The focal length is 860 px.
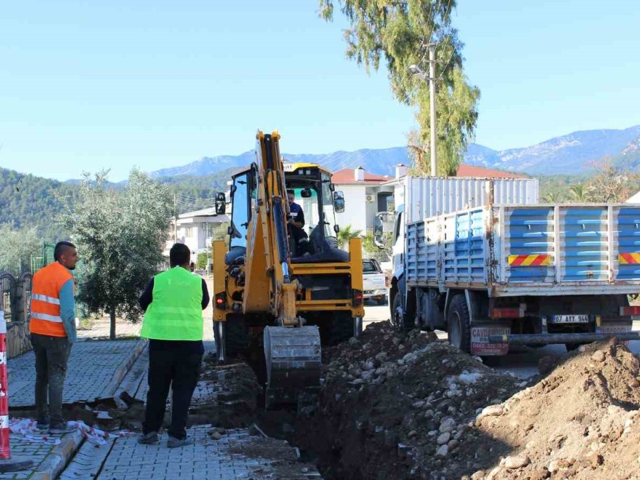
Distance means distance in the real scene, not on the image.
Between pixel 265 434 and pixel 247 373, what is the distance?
4933 millimetres

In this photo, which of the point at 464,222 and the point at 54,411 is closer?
the point at 54,411

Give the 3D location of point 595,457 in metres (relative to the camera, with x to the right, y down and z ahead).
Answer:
(1.79, 1.41, 5.61)

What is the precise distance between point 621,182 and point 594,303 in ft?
194

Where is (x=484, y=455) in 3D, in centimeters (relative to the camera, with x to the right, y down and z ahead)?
(126, 165, 663)

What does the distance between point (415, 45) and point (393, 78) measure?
2.05m

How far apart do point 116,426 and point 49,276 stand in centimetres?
200

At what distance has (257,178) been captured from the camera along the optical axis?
10319mm

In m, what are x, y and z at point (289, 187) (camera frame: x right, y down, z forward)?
(-0.50, -0.86, 14.18)

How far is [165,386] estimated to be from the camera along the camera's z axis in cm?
820

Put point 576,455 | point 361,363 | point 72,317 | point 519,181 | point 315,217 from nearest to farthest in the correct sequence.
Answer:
1. point 576,455
2. point 72,317
3. point 361,363
4. point 315,217
5. point 519,181

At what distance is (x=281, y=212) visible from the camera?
9.42m

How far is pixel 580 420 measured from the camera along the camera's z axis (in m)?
6.35

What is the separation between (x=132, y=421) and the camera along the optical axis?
956 centimetres

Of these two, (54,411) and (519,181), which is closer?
(54,411)

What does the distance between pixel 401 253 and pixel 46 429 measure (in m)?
11.5

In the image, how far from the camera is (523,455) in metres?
6.14

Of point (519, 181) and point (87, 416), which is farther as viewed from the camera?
point (519, 181)

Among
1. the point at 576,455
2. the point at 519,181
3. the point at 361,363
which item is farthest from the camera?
the point at 519,181

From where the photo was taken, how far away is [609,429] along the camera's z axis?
5.95 metres

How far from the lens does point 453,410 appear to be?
8139 mm

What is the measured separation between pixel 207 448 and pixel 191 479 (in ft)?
3.76

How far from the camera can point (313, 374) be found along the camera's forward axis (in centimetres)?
867
